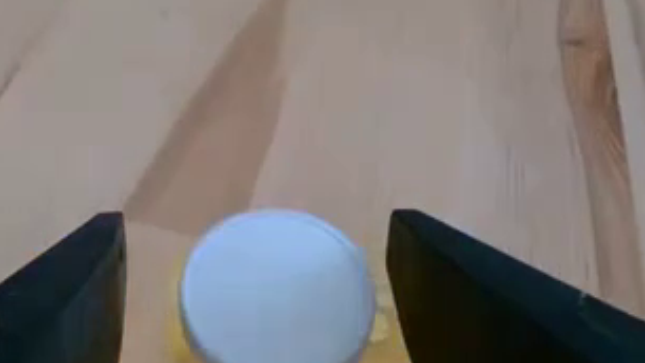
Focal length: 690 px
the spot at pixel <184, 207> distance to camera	17.2 centimetres
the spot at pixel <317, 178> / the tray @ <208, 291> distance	not in the image
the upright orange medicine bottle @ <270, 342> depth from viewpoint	8.9 centimetres
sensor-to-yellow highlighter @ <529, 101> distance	not in the image
